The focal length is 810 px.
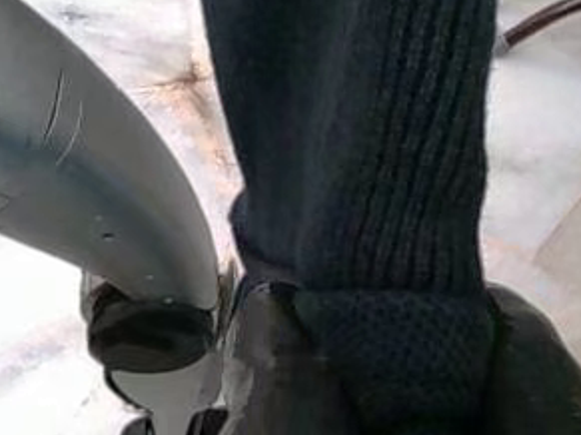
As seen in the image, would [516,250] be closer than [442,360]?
No

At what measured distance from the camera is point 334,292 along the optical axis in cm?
7.1

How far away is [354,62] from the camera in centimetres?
7.2

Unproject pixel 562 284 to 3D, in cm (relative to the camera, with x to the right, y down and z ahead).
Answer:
(31.5, 7.8, 92.3)

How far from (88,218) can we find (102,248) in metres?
0.028

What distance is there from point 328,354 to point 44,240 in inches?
12.85

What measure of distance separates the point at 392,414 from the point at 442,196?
1.9cm

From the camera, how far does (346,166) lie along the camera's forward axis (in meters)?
0.071

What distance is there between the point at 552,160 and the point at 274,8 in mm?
950

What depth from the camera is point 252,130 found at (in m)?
0.131

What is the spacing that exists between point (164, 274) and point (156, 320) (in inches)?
1.85

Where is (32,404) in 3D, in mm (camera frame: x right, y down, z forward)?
(-287, 208, 889)

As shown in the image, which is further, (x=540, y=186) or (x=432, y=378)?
(x=540, y=186)

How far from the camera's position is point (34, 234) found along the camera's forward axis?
14.43 inches

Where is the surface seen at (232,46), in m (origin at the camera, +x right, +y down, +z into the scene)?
(-0.009, -0.027, 0.131)

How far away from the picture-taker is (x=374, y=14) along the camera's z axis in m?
0.070

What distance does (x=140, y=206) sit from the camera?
381 millimetres

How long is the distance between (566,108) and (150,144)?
2.595 ft

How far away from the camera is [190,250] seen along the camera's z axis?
0.431 meters

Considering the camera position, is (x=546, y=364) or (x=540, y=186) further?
(x=540, y=186)

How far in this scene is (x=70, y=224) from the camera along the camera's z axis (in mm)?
364
